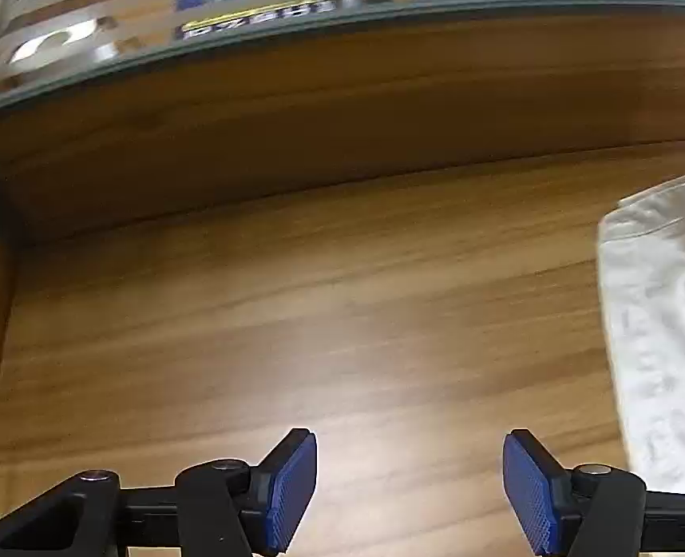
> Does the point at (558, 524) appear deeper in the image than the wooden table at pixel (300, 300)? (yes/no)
No
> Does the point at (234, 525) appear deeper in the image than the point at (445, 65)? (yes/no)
No
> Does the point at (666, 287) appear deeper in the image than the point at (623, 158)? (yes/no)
No
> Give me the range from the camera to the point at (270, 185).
Depth: 0.438 m.
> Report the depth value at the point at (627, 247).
The depth is 0.384 m.
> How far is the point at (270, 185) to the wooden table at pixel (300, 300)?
Estimated: 0.101 m.
